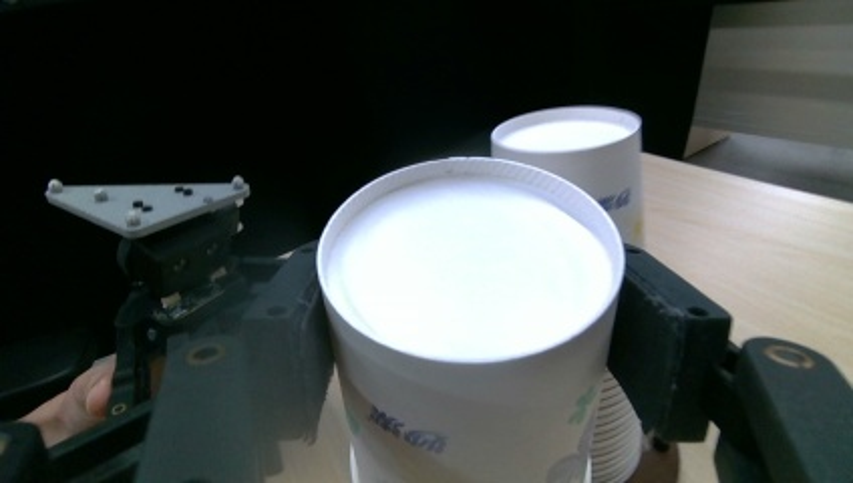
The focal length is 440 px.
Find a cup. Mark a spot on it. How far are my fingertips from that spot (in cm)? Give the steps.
Where the fingertips would meet: at (460, 266), depth ≈ 11.2 cm
Cup: at (471, 254), depth ≈ 8.5 cm
Forward = object depth - fingertip depth = 8.5 - 11.2 = -2.7 cm
Right of the fingertips ≈ 0.0 cm
Down from the fingertips ≈ -0.4 cm
Straight-line distance = √(forward² + right² + down²) = √((-2.7)² + 0.0² + (-0.4)²) = 2.7 cm
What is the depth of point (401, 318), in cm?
7.5
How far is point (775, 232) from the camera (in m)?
0.376
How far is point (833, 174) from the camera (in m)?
1.525
